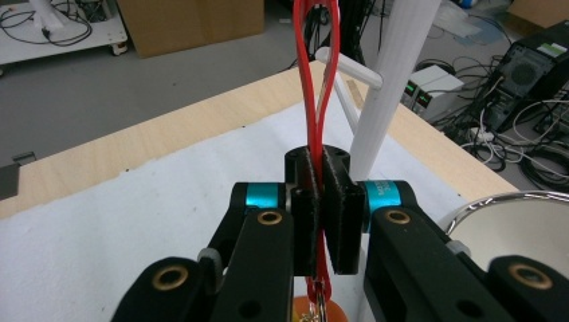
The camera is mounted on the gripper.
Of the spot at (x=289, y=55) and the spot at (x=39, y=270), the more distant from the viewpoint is the spot at (x=289, y=55).
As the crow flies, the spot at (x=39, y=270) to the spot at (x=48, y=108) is 1.41 meters.
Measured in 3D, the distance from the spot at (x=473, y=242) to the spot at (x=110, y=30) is 1.90 meters.
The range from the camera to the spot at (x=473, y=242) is 0.17 meters.
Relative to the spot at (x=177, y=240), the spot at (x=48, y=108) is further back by 1.05 meters.
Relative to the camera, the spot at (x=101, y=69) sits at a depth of 1.50 meters.
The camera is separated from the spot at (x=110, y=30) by 1.56 meters.
